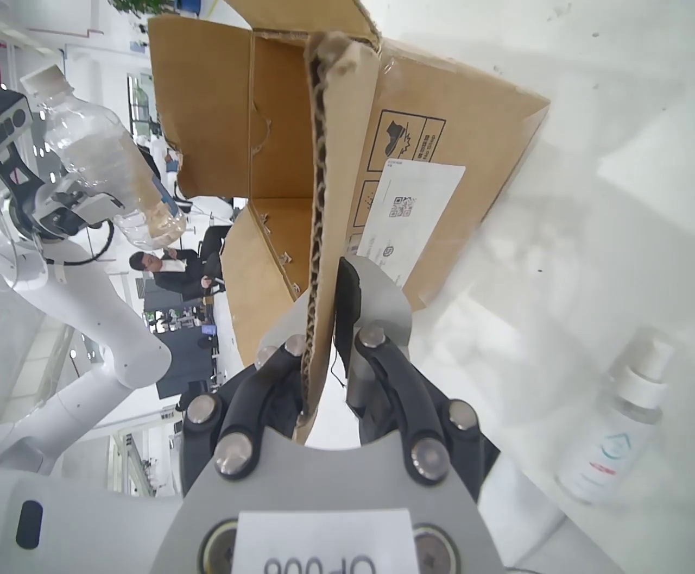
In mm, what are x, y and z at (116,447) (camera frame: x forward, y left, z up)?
(5286, 4815, -3711)

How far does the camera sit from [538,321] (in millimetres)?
232

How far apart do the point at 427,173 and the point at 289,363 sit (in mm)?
146

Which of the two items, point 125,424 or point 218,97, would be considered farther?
point 125,424

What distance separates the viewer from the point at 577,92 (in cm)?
18.8

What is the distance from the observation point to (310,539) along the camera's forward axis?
0.145ft

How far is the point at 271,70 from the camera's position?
30.0 centimetres

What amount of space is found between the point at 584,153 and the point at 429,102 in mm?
159

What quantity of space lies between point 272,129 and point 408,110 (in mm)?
271

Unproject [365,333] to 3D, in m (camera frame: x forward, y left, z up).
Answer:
(0.087, -0.009, -0.019)

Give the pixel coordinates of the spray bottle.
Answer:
(613,430)

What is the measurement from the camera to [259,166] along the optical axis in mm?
366

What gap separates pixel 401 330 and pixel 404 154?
103mm

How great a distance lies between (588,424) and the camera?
20.1 centimetres

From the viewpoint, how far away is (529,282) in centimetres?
23.7

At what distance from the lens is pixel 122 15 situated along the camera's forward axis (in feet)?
14.101

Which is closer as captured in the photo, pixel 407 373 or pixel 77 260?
pixel 407 373

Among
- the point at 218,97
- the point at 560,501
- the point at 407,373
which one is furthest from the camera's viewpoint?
the point at 218,97
